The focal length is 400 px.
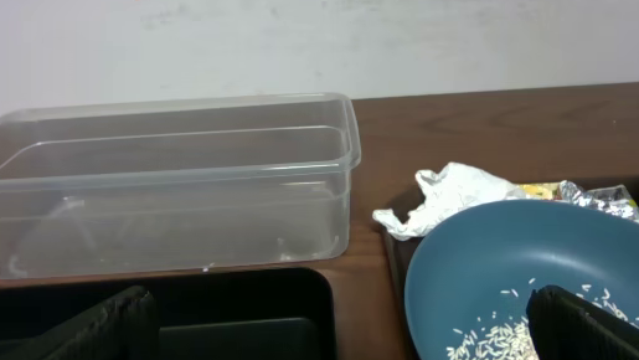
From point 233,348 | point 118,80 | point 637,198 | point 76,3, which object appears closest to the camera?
point 233,348

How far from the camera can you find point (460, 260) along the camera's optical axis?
11.51 inches

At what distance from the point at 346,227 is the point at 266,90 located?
0.349 m

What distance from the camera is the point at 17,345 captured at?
0.289m

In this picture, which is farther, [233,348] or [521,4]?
[521,4]

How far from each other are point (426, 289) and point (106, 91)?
0.555m

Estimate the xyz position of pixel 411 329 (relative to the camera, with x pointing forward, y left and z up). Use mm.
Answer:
(220, -50, -82)

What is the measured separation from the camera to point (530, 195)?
0.351 metres

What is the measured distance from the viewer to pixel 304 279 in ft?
0.889

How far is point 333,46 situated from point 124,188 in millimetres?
383

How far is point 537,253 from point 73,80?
634mm

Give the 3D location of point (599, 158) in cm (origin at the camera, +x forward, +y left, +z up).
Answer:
(43.6, -31.8, 2.4)

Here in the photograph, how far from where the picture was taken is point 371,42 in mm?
574

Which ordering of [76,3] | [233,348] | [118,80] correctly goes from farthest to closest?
[118,80] → [76,3] → [233,348]

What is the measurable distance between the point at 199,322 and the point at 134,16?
446mm

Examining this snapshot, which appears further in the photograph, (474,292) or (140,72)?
(140,72)

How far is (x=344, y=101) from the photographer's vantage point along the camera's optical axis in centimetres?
36.7

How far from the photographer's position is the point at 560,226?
11.62 inches

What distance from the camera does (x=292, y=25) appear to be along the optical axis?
56.0 cm

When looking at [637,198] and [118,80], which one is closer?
[637,198]

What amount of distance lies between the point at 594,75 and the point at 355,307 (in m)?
0.575

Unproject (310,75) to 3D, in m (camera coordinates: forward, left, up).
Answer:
(0.598, 0.012, 0.156)

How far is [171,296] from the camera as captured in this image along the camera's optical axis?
279 millimetres
